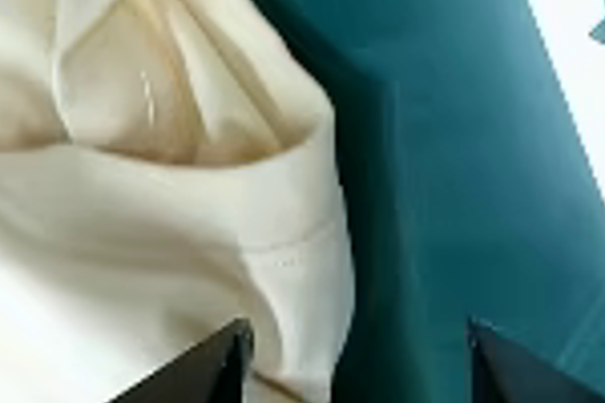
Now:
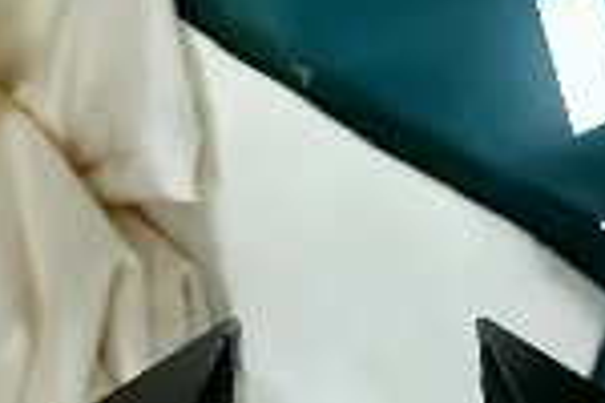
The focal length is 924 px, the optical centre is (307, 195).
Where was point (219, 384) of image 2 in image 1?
on the gripper
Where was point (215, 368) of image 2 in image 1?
on the gripper
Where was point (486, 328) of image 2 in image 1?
on the gripper
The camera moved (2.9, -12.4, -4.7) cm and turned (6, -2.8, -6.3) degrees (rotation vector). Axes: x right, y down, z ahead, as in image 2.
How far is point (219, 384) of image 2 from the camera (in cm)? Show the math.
In image 1: it moves with the camera, so can't triangulate
Depth by eye ≈ 15.0 cm
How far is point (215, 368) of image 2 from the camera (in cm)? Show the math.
In image 1: it moves with the camera, so can't triangulate
Depth by eye ≈ 14.7 cm
